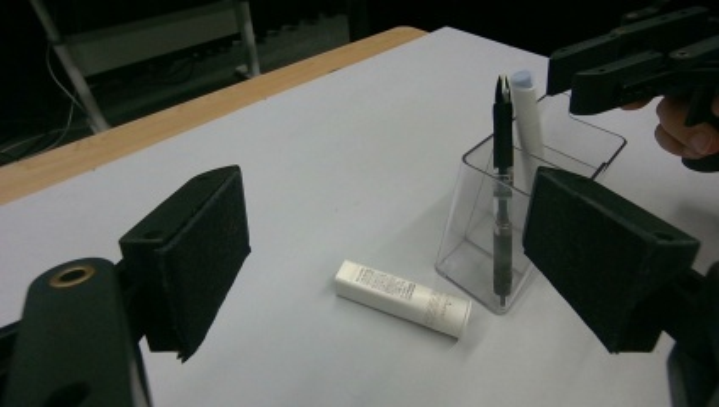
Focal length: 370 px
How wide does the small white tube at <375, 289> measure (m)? approximately 0.024 m
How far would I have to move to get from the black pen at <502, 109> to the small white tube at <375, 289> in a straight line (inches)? approximately 5.3 in
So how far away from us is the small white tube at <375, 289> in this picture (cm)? approximately 23.8 cm
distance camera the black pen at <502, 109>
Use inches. approximately 8.4 in
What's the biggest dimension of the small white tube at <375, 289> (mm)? approximately 86 mm
